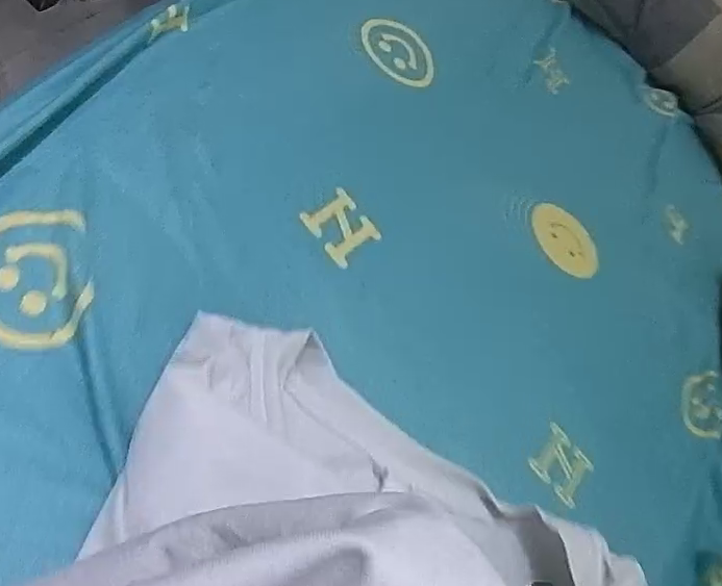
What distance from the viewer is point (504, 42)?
71.5 cm

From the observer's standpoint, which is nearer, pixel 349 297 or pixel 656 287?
pixel 349 297

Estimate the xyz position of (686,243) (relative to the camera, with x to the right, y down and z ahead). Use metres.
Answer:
(0.321, -0.057, 0.729)

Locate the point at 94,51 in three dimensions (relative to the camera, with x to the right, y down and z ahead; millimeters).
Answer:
(-163, -148, 435)

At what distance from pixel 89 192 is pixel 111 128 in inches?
1.97

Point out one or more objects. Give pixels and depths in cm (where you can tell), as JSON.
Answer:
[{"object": "white garment", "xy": [303, 536]}, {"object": "teal bed sheet", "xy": [284, 160], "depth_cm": 47.5}, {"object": "striped pillow", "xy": [660, 5], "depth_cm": 83.0}]

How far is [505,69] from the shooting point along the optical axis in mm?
687

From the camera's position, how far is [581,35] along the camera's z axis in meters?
0.825

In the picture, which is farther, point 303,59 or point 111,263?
point 303,59

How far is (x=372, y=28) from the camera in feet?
1.986

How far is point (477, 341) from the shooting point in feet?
1.596

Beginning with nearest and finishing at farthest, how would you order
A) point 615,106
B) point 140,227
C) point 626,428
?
1. point 140,227
2. point 626,428
3. point 615,106

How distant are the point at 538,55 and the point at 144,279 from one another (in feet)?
1.669

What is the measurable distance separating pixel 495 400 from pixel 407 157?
0.605 feet

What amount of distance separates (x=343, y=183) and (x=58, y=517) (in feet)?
0.908

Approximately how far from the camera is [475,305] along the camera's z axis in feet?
1.652

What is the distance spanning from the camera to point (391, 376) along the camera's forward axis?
429 millimetres

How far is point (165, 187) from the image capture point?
0.416 meters
